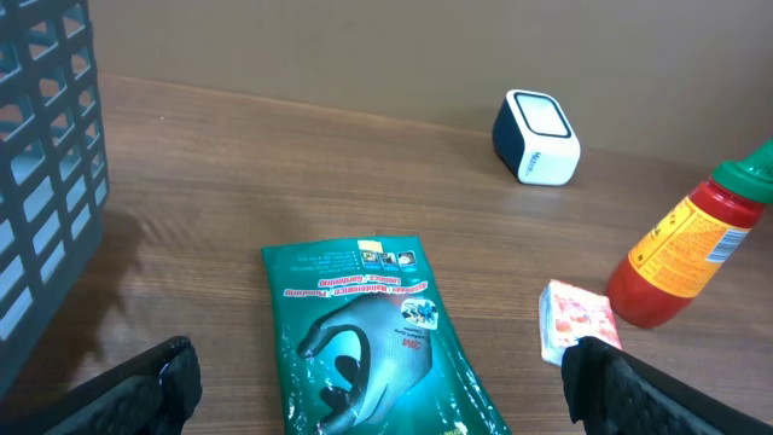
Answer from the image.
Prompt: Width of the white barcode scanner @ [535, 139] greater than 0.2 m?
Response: no

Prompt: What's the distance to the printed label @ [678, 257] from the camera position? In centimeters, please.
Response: around 30.9 cm

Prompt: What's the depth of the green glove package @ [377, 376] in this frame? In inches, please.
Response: around 9.6 in

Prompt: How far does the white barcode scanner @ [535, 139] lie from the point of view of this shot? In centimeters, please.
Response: around 50.6 cm

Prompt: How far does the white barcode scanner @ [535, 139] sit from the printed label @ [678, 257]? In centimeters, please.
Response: around 24.2 cm

